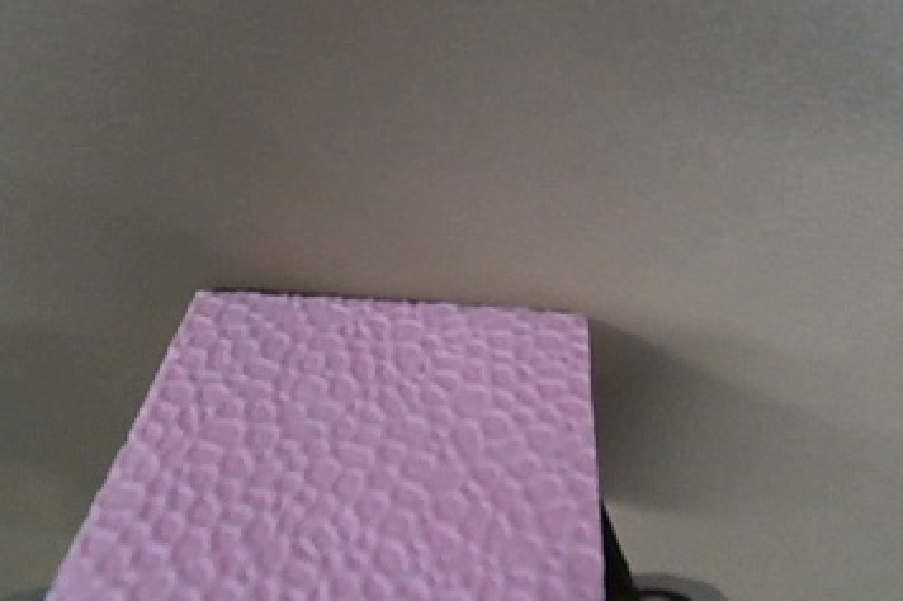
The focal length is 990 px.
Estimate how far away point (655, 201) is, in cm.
13.3
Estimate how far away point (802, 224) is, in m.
0.132
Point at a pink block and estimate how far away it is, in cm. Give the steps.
Pixel: (348, 498)
Edges: (84, 526), (597, 526)
Span in the image = 597 − 84 = 513 px
Actual span ≈ 5.7 cm
Distance from the camera = focal length × actual span / span in the image = 990 × 5.7 / 513 = 11.0 cm
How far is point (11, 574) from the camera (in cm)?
18.6
